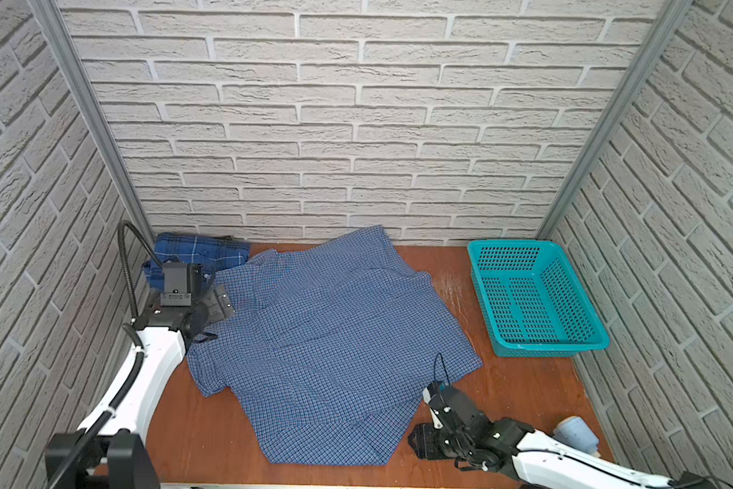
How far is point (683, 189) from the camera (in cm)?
75.8
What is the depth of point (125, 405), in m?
0.462
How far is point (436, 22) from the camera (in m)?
0.805
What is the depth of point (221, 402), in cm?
92.1
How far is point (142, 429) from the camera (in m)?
0.456
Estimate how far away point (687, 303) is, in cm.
74.5
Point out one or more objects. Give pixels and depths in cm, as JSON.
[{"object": "teal plastic basket", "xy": [532, 302], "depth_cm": 112.7}]
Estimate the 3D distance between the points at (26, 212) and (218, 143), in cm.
45.9
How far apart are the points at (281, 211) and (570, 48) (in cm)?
78.4
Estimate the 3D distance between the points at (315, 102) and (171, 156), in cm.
40.0
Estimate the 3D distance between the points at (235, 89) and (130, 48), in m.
0.223
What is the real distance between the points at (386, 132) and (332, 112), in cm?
14.6
